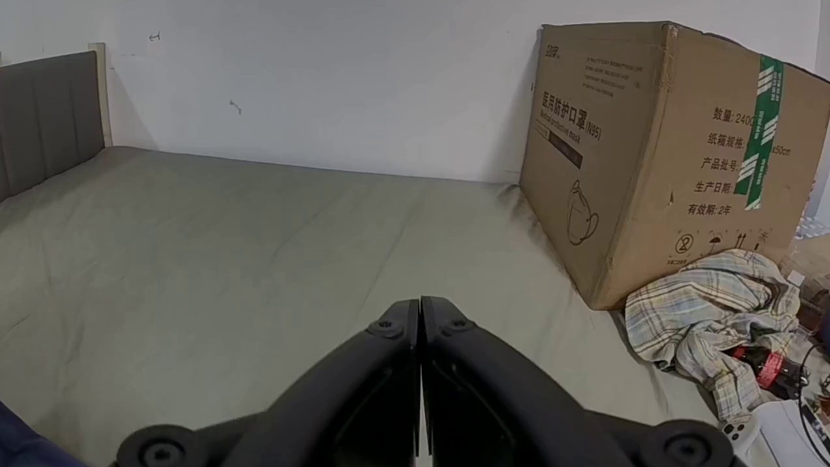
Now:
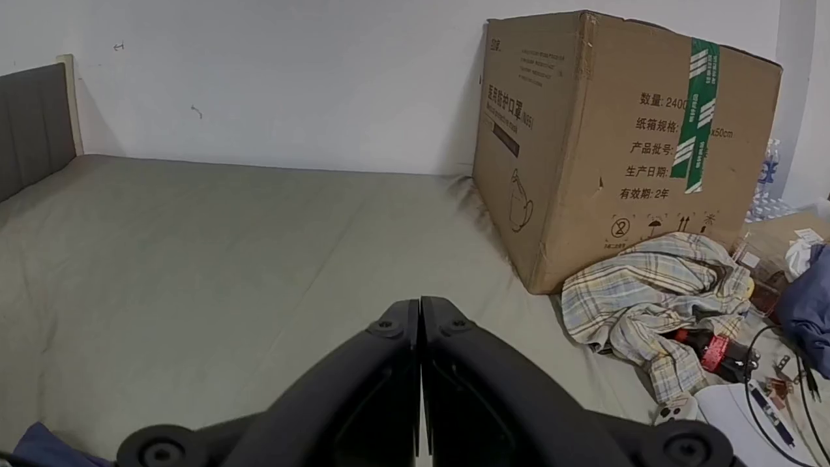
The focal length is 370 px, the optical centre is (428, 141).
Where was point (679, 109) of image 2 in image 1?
[746, 126]
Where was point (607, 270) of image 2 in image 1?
[671, 286]
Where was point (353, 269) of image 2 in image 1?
[409, 280]
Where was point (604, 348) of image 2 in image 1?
[669, 365]
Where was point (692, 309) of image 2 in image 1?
[750, 326]
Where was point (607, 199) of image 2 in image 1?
[676, 214]
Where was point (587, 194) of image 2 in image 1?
[657, 209]
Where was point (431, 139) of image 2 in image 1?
[480, 145]
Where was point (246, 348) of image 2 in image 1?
[301, 366]
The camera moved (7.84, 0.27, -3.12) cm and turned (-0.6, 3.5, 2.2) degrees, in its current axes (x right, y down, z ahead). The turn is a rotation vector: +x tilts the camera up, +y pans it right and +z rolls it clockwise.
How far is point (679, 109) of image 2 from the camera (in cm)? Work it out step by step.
Same point in image 1: (746, 126)
Lens distortion: too large to triangulate
Estimated depth: about 54.1 cm
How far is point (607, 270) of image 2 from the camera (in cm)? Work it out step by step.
Same point in image 1: (671, 286)
Lens distortion: too large to triangulate
Estimated depth: about 56.6 cm
